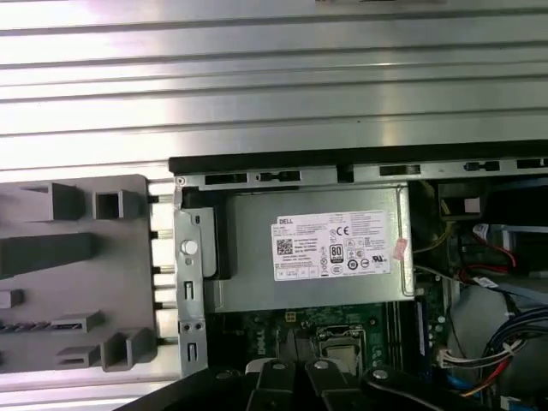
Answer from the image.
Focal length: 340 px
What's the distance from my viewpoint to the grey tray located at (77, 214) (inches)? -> Approximately 14.5in.
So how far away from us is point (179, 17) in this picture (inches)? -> Approximately 15.2in.
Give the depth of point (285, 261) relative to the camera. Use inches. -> Approximately 8.8in.
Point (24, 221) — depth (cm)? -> Approximately 36.8cm.
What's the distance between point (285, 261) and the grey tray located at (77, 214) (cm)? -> Approximately 26.7cm.
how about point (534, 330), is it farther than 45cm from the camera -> Nope.
